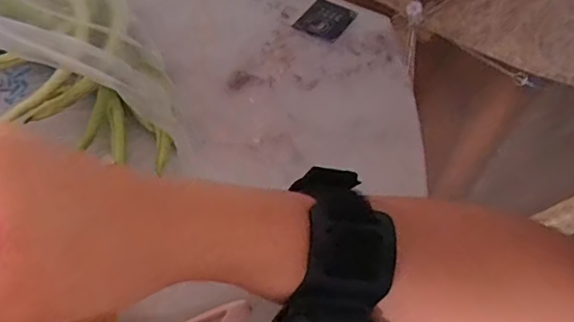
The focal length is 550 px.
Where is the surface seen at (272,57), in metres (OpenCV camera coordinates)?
(-0.011, -0.077, 0.404)

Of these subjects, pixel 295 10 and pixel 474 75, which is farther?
pixel 474 75

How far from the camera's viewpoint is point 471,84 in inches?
33.87

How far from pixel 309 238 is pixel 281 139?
14.5 cm

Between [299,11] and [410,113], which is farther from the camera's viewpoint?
[299,11]

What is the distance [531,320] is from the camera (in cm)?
25.7

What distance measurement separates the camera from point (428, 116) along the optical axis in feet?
2.938

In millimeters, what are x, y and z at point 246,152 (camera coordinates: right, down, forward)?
(-26, -5, 342)

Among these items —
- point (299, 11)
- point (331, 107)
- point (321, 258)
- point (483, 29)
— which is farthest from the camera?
point (483, 29)

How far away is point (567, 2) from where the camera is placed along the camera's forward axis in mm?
782

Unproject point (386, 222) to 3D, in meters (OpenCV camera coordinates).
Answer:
(0.040, 0.025, 0.227)

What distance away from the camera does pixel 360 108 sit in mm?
381

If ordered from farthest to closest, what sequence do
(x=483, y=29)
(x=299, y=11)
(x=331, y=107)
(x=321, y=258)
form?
1. (x=483, y=29)
2. (x=299, y=11)
3. (x=331, y=107)
4. (x=321, y=258)

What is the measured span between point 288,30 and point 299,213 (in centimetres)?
24.2

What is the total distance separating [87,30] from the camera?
0.315 metres

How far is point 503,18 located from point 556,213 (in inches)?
13.85

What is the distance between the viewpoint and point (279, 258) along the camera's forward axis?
0.693ft

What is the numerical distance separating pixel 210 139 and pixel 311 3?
0.169m

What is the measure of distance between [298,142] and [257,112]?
3.5 centimetres

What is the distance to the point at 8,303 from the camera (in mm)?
160

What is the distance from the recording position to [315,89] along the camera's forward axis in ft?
1.269

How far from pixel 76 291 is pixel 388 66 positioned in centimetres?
29.9

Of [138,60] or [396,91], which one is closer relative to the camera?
[138,60]
